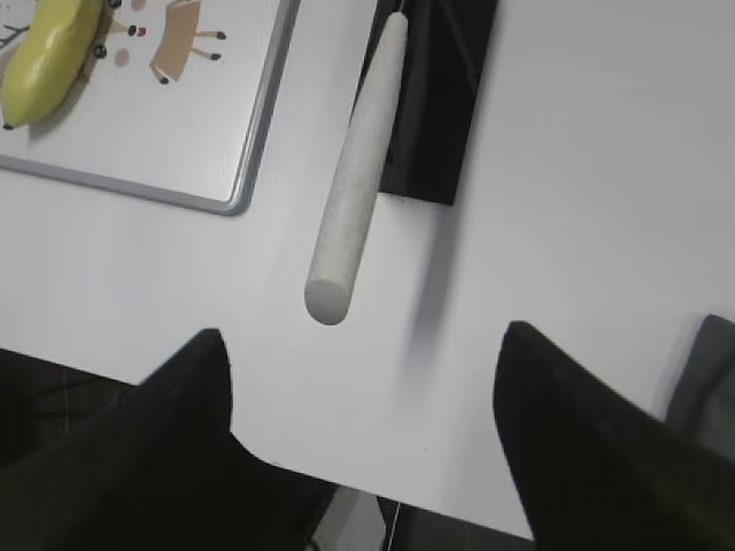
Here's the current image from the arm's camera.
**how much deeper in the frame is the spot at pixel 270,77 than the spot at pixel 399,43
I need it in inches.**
5 in

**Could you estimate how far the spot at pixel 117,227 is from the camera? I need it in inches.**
15 in

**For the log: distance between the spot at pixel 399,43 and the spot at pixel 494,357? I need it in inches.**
8 in

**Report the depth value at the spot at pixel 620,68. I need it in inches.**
14 in

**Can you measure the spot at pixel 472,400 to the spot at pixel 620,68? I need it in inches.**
9 in

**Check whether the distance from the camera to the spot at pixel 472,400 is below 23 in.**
Yes

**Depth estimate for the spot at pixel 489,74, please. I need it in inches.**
15 in

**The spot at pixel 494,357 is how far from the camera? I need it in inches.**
14 in

